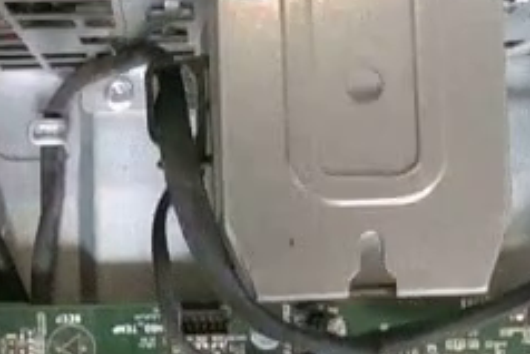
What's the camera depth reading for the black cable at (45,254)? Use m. 0.240 meters
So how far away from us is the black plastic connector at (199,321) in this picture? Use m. 0.227 meters
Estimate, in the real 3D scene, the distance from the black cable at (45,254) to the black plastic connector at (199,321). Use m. 0.046 meters
